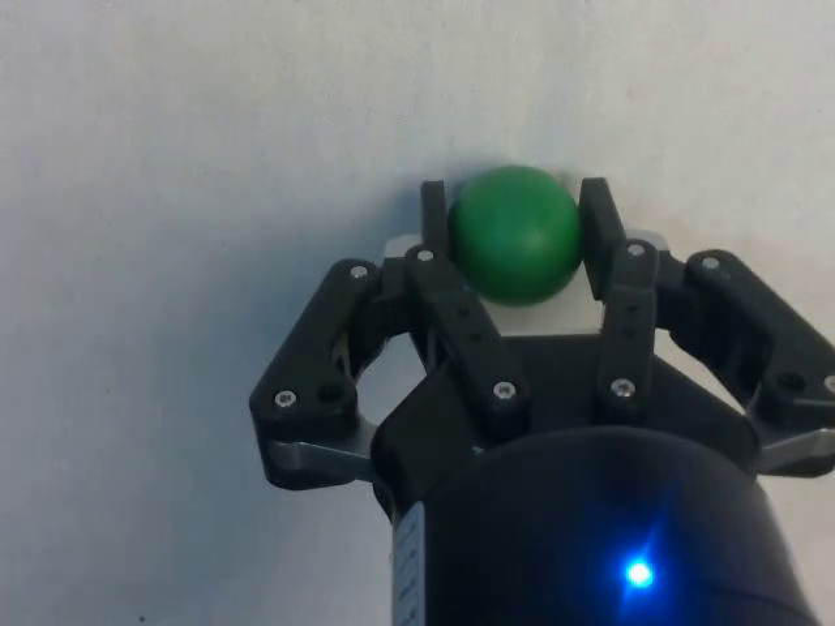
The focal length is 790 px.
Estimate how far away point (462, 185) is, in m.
0.270
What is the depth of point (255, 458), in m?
0.340
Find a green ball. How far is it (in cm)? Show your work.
Location: (514, 222)
Edges: (515, 166), (515, 304)
Size in pixels = 304 - 166 = 138 px
Real size ≈ 4.5 cm
Depth = focal length * real size / size in pixels = 790 * 4.5 / 138 = 25.8 cm
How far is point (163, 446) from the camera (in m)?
0.336
